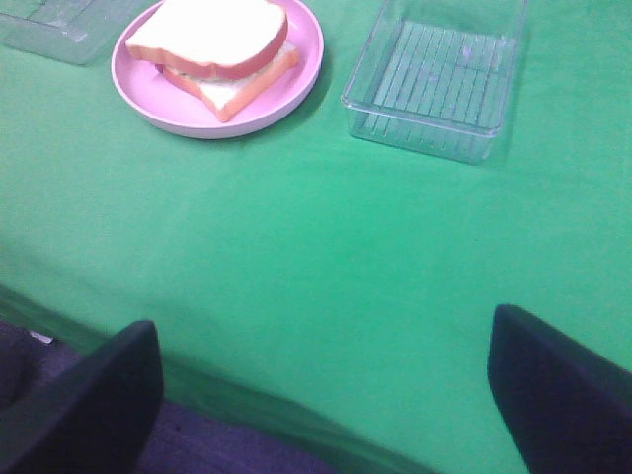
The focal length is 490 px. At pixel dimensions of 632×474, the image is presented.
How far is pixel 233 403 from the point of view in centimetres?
36.0

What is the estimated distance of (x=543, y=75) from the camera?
1.596 feet

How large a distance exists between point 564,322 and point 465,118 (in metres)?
0.201

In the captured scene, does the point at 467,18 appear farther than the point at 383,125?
Yes

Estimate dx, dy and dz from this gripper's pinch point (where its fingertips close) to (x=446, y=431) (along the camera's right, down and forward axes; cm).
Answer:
(7.9, 9.6, 20.2)

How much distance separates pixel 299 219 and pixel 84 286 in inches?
6.95

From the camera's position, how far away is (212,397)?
367 mm

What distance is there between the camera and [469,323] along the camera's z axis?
0.355m

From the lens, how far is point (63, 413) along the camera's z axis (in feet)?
0.258

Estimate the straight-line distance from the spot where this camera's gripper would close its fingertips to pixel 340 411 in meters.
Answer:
0.230

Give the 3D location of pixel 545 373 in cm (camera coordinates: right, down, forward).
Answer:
(4.4, 2.9, 9.5)

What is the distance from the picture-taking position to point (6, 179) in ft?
1.471

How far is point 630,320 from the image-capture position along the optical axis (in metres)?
0.351

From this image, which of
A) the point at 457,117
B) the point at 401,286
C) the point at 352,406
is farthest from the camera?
the point at 457,117

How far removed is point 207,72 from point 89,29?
20.8cm

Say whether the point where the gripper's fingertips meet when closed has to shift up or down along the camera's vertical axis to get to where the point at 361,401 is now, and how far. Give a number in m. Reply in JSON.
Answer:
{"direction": "down", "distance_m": 0.082}

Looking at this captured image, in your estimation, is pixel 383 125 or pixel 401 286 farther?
pixel 383 125

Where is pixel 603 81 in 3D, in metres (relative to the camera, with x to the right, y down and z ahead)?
(0.276, -0.133, 0.478)

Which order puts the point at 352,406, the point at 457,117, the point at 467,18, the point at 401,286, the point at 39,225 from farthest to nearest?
the point at 467,18
the point at 457,117
the point at 39,225
the point at 401,286
the point at 352,406

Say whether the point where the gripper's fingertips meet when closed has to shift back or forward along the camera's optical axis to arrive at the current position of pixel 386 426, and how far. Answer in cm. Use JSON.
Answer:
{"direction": "forward", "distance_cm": 20.6}

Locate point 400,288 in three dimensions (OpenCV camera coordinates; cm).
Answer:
(6.4, 5.2, 37.2)

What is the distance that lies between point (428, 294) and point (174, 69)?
31.7 centimetres

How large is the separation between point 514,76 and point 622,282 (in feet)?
0.738

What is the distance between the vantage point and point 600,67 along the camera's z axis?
48.9cm

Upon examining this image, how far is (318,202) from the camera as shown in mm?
418

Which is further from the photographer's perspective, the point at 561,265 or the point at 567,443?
the point at 561,265

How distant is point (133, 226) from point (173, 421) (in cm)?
84.3
